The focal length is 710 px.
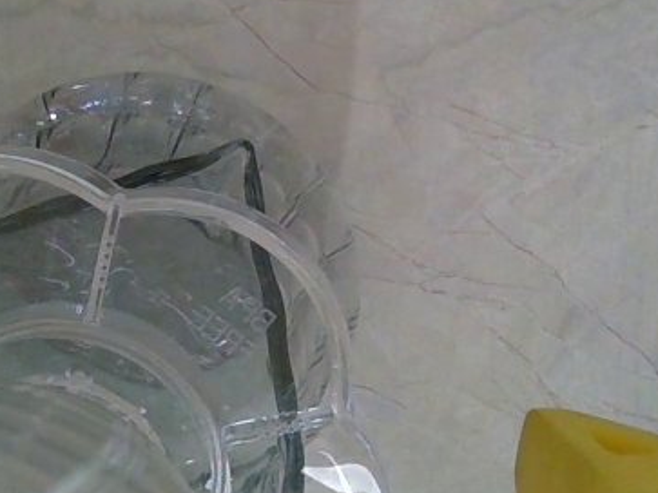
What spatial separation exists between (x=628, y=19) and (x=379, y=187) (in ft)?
0.260

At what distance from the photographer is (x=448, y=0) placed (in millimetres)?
185

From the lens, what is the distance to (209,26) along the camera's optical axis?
0.596 feet

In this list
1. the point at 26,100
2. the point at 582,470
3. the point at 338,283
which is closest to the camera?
the point at 582,470

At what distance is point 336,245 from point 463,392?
5.8 centimetres

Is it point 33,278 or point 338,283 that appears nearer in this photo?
point 33,278

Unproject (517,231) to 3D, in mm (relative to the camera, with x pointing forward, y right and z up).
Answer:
(204, 52, 5)

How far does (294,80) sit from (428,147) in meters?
0.041

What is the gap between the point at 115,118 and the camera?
0.604ft

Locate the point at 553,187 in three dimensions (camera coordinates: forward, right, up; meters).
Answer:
(0.201, 0.062, 0.017)

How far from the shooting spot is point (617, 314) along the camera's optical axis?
213 mm

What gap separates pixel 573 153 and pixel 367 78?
0.061m

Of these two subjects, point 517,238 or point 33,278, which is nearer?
point 33,278

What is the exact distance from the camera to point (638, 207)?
0.672 feet

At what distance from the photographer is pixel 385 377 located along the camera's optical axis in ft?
0.698

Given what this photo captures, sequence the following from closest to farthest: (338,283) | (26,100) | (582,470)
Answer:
(582,470)
(26,100)
(338,283)

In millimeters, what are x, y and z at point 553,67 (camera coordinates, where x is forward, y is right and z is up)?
(192, 60, 48)

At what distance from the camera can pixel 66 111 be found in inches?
7.22

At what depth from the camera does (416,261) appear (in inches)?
8.03

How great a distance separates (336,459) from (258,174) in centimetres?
8.9

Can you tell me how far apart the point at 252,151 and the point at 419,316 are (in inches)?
2.64

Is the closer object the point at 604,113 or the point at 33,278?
the point at 33,278

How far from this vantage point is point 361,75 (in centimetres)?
18.9
